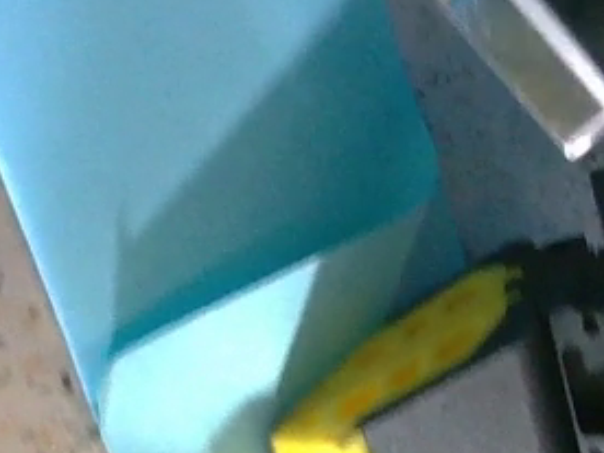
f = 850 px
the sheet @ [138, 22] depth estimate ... 17.0 cm.
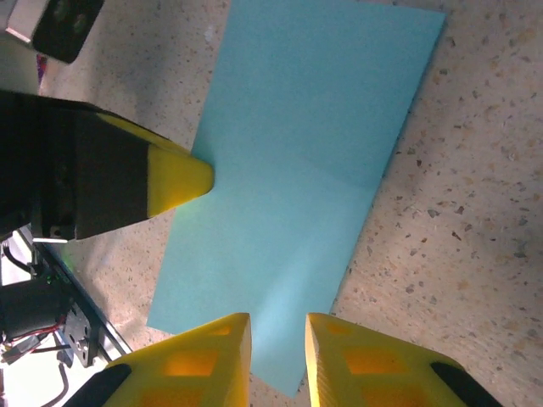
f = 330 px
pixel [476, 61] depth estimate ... 11.9 cm.
